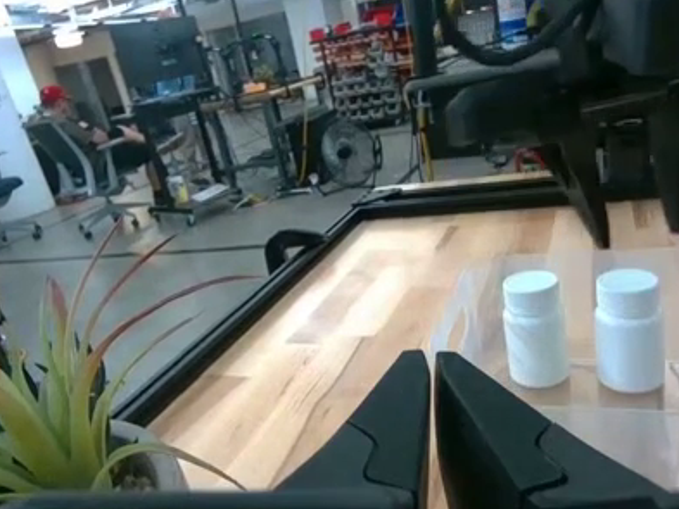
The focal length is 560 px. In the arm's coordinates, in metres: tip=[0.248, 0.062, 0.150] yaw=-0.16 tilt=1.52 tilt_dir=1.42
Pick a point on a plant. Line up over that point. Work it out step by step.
Plant: at (47, 454)
Where the gripper would land: below the image
Error right in the image ≈ -0.101 m
Error up in the image ≈ 0.020 m
Image right, in the arm's axes = (cos(yaw), sin(yaw)) = (cos(-0.16), sin(-0.16)) = (0.987, -0.159)
Image up, in the arm's axes = (-sin(yaw), cos(yaw)) = (0.159, 0.987)
Move = error right * image right + error up * image up = -0.101 * (0.987, -0.159) + 0.020 * (0.159, 0.987) = (-0.097, 0.036) m
New position = tip + move = (0.248, 0.062) + (-0.097, 0.036) = (0.151, 0.098) m
Distance to move = sqrt((-0.097)^2 + 0.036^2) = 0.103 m
Lined up already (within 0.02 m)? 0.103 >= 0.02, so no
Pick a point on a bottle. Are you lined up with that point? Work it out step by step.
Bottle: at (629, 340)
Where the gripper would land: below the image
Error right in the image ≈ 0.116 m
Error up in the image ≈ 0.200 m
Image right, in the arm's axes = (cos(yaw), sin(yaw)) = (cos(-0.16), sin(-0.16)) = (0.987, -0.159)
Image up, in the arm's axes = (-sin(yaw), cos(yaw)) = (0.159, 0.987)
Move = error right * image right + error up * image up = 0.116 * (0.987, -0.159) + 0.200 * (0.159, 0.987) = (0.146, 0.179) m
New position = tip + move = (0.248, 0.062) + (0.146, 0.179) = (0.394, 0.241) m
Distance to move = sqrt(0.146^2 + 0.179^2) = 0.231 m
Lined up (within 0.02 m)? 0.231 >= 0.02, so no
